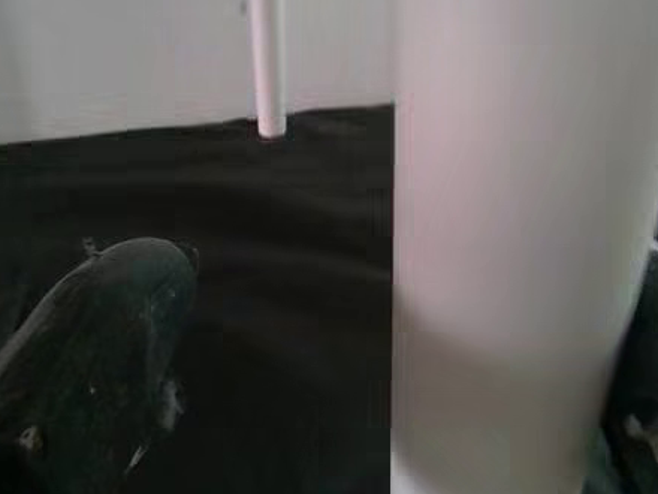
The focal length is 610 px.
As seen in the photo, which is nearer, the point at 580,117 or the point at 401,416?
the point at 580,117

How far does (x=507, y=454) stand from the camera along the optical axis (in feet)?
0.257

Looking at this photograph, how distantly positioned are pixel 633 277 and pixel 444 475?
0.036 metres

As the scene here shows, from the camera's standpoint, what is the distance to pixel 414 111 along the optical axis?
6.7 centimetres

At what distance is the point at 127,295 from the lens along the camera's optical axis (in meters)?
0.074

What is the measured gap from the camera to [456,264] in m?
0.069

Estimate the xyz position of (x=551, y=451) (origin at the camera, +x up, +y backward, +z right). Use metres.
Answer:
(-0.025, -0.078, 0.028)

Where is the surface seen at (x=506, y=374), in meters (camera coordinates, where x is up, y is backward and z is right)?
(-0.015, -0.072, 0.021)

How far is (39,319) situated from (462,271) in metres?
0.048

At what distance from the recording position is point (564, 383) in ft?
0.237

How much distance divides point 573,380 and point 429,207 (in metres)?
0.026

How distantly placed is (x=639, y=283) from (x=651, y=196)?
1.1cm

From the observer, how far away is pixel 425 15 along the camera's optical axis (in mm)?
62

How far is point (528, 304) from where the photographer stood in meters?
0.067

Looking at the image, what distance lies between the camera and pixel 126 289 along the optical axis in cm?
7.4

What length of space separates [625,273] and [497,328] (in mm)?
15

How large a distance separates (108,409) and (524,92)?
0.056 m

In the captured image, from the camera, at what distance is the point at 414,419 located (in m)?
0.084

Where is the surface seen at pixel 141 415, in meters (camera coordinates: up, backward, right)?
(-0.021, -0.076, -0.023)

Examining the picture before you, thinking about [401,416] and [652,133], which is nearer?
[652,133]
